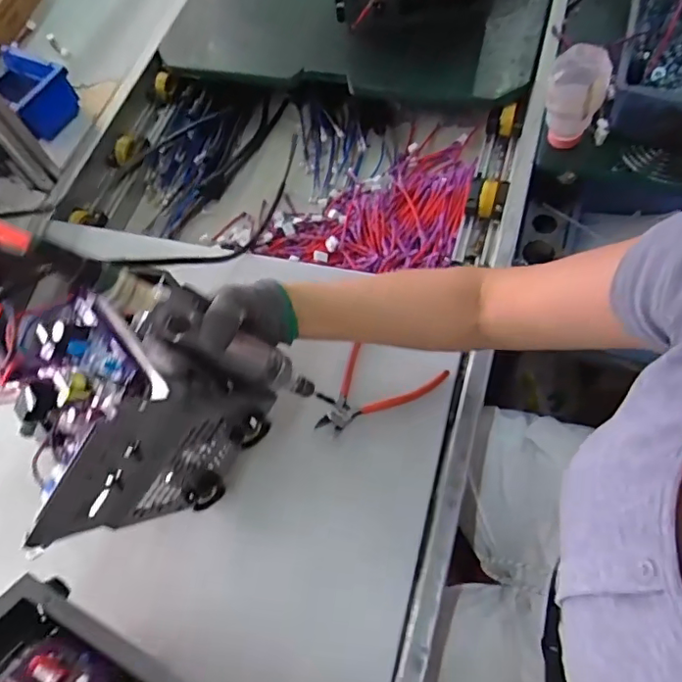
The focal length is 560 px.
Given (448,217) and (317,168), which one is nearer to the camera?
(448,217)

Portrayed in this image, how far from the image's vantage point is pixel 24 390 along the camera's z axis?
48.1 centimetres

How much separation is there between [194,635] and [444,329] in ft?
1.304

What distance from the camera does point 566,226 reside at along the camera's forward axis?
70.4 centimetres

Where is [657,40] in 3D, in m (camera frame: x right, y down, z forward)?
(0.399, -0.378, 0.704)

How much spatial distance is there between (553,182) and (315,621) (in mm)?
593

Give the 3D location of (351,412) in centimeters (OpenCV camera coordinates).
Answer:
(1.1, 7.6, 59.5)

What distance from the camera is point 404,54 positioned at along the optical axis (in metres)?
0.900

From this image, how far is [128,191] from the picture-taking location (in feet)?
2.839

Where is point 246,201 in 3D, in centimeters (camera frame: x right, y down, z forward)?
(-14.1, -20.9, 83.7)

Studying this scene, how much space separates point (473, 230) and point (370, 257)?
0.145 meters

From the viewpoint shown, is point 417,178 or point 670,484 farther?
point 417,178

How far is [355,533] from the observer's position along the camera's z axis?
0.632 metres

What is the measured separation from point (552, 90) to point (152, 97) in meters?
0.646

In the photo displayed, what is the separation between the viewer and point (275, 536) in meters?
0.618

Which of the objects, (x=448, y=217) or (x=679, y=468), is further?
(x=448, y=217)

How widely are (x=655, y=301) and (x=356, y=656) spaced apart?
1.547 ft

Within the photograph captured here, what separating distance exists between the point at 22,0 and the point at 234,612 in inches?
44.11

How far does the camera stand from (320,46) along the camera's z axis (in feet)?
2.852

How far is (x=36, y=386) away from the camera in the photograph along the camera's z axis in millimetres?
479

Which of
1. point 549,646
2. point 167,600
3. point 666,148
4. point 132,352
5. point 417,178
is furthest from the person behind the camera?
point 417,178

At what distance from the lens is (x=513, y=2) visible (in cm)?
87.2

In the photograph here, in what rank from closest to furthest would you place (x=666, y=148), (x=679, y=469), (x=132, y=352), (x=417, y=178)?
(x=679, y=469) → (x=132, y=352) → (x=666, y=148) → (x=417, y=178)
